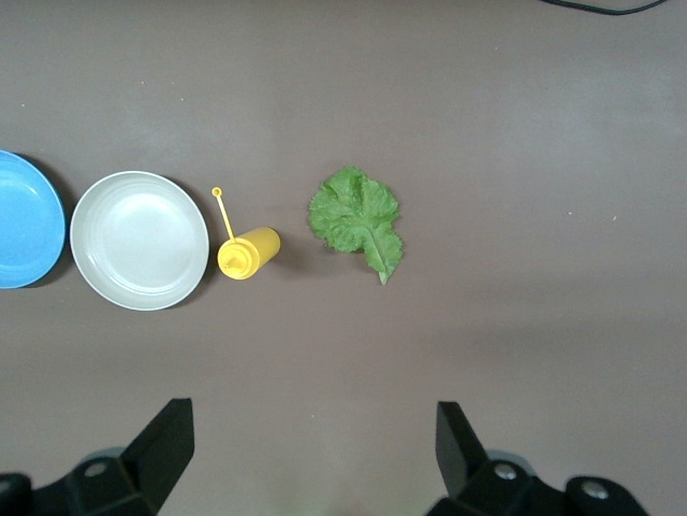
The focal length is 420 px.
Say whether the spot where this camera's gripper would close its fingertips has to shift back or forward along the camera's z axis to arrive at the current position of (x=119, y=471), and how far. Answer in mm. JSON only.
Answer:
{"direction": "back", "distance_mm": 56}

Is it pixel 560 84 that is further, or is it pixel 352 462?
pixel 352 462

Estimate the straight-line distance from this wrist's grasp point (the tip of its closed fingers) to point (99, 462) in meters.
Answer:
0.077

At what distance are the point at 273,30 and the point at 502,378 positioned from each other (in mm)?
598

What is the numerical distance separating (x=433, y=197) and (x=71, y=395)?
2.090 ft

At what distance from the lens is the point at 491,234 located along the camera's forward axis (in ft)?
1.949

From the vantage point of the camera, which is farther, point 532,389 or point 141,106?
point 532,389

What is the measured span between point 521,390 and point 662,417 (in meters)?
0.225

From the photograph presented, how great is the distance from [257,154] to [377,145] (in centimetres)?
16.9

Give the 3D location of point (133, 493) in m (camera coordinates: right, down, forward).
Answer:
(-0.049, 0.054, 0.095)

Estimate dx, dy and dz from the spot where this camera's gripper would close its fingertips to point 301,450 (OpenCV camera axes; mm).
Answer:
(-61, 244, 495)

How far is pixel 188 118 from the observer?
1.888 feet

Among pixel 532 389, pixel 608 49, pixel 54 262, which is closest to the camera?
pixel 608 49

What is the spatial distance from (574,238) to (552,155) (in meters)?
0.123

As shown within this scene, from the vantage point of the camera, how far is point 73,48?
0.563 metres

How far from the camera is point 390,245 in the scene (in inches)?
23.08

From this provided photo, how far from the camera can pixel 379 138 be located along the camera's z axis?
575 millimetres

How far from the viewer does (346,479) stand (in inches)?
26.23

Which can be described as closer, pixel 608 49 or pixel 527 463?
pixel 608 49

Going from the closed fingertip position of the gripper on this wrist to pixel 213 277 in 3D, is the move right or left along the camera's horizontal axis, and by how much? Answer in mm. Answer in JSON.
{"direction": "left", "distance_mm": 186}

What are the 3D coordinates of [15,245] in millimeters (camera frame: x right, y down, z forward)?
(-475, -20, 591)

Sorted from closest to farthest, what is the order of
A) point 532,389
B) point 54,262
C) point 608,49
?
point 608,49 < point 54,262 < point 532,389

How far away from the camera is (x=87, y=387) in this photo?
25.51 inches

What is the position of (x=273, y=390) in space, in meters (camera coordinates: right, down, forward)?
(-0.113, 0.203, 0.642)

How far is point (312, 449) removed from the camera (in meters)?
0.658

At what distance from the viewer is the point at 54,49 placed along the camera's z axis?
22.18 inches

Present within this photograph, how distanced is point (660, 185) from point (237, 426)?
2.356 ft
